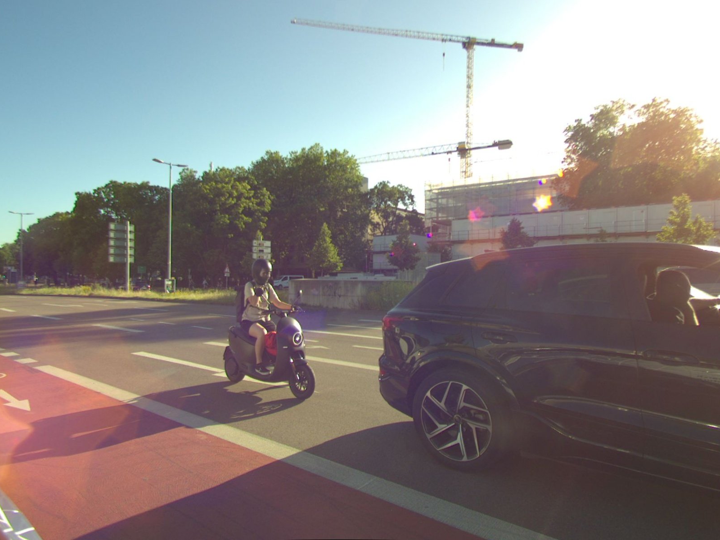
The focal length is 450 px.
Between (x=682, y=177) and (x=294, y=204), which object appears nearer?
(x=682, y=177)

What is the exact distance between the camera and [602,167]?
52.2m

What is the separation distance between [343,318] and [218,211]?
51347 millimetres

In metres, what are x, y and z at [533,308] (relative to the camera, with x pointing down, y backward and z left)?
(0.25, -3.10, -1.17)

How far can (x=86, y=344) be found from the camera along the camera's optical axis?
32.5 ft

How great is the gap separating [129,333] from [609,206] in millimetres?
45633

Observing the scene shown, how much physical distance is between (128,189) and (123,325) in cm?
7053

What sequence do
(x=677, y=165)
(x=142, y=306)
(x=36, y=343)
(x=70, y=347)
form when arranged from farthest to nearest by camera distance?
(x=677, y=165), (x=142, y=306), (x=36, y=343), (x=70, y=347)

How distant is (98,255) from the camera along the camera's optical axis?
225ft

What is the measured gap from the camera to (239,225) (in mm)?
60445

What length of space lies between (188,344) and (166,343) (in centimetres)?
68

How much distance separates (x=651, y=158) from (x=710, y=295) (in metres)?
54.1

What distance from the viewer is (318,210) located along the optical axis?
73.6 metres

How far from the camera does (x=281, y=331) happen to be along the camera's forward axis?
19.3ft

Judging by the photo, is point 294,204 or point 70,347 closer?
point 70,347

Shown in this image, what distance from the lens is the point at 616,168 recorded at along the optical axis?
5070 centimetres

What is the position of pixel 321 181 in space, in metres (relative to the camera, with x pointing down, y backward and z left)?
(-15.13, -78.24, 6.86)

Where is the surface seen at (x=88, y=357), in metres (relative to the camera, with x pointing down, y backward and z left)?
(1.60, -8.24, 5.09)

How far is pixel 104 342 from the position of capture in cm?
1016

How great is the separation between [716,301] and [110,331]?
12815 mm

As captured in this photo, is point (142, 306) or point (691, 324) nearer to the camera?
point (691, 324)

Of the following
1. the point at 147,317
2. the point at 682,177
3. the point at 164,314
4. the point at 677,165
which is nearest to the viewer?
the point at 147,317

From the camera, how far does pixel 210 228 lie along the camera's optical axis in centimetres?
6760
